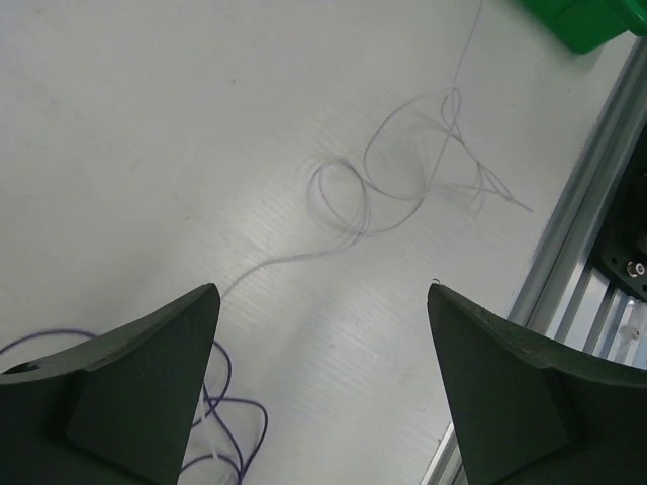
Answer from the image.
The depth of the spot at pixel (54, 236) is 22cm.
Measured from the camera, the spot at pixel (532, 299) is 31cm away.
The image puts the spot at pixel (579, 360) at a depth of 8cm.
